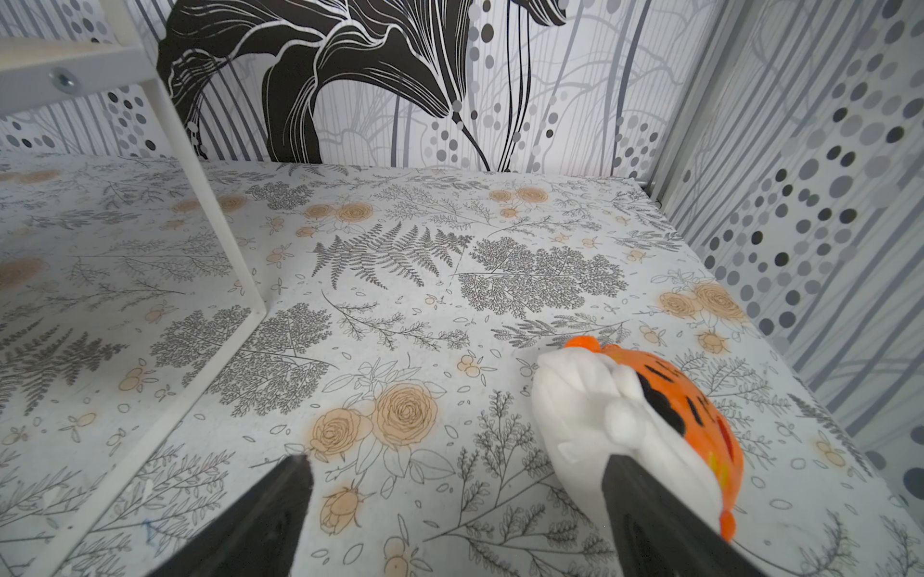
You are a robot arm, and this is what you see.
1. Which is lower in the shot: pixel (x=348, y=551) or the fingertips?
pixel (x=348, y=551)
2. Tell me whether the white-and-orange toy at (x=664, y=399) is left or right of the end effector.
right
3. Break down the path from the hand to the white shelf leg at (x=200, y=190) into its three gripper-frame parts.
15.0 centimeters left, 5.2 centimeters up and 12.6 centimeters forward
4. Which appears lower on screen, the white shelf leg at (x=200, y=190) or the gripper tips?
the gripper tips
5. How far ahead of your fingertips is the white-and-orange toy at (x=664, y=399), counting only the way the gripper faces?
4.5 centimeters
